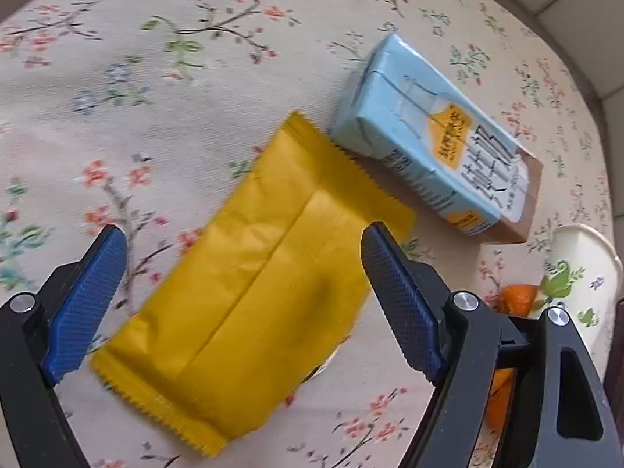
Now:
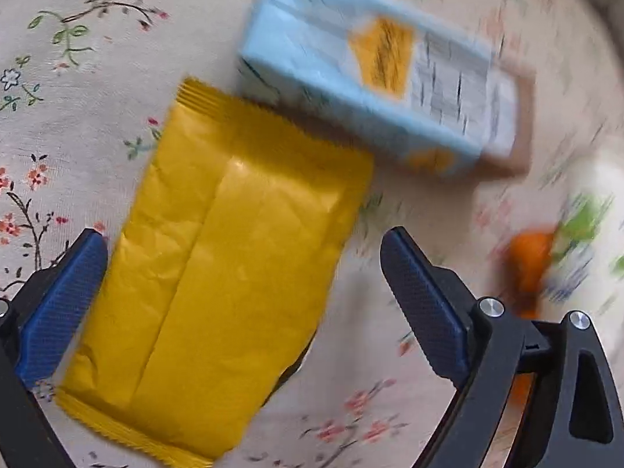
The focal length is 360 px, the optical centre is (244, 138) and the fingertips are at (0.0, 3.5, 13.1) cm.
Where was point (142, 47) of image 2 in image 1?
[252, 79]
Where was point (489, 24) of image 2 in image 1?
[510, 111]
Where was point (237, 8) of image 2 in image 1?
[333, 64]
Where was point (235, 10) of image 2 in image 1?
[331, 65]
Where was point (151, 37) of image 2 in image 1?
[260, 71]
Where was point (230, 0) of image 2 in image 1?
[327, 54]
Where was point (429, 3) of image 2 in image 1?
[470, 87]
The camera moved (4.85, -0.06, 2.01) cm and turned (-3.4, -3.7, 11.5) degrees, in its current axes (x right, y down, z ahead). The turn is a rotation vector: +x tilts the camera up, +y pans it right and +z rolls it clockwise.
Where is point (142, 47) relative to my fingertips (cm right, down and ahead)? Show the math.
Match in image 1: (252, 79)
Lens distortion: small
Without the rotation = (252, 79) rotated by (3.4, 3.7, -11.5) degrees = (261, 54)
Parallax in x = 261 - 142 = 119 px
Pixels from centre = 261 - 244 = 17 px
Depth = (focal length * move right - pixels from centre * move ahead) / parallax = (360 * 4.85 - 17 * 2.01) / 119 = (1746 - 34.17) / 119 = 1711.83 / 119 = 14.4 cm
Right of the camera ~ -4.3 cm
Down from the camera ~ -3.8 cm
From the fingertips = (right, down, depth) - fingertips = (-4.3, -3.8, 14.4) - (0.0, 3.5, 13.1) = (-4.3, -7.3, 1.3) cm
Between the fingers? no
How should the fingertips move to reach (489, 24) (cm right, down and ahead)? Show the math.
Match in image 1: (510, 111)
Lens distortion: too large to triangulate
Depth ~ 17.0 cm
Right of the camera ~ 14.6 cm
Down from the camera ~ -6.8 cm
From the fingertips = (right, down, depth) - fingertips = (14.6, -6.8, 17.0) - (0.0, 3.5, 13.1) = (14.6, -10.3, 3.9) cm
Between the fingers? no
